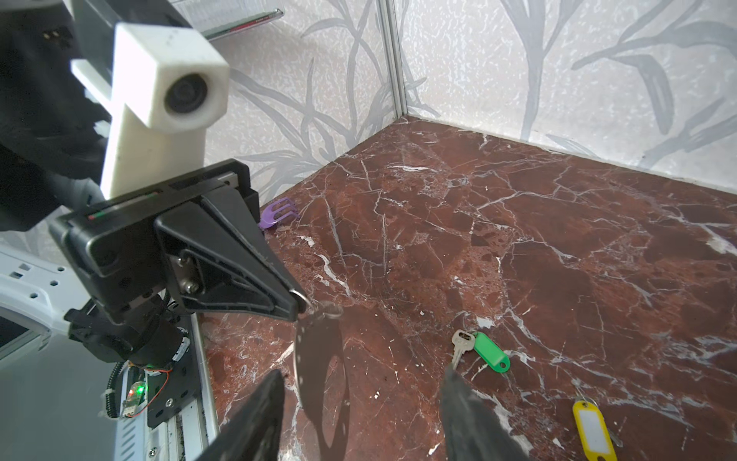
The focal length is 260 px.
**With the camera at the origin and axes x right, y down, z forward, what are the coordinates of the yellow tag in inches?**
(8.5, 6.4, 9.5)

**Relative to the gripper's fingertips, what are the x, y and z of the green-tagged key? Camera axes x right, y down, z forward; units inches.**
(6.1, 3.2, 8.1)

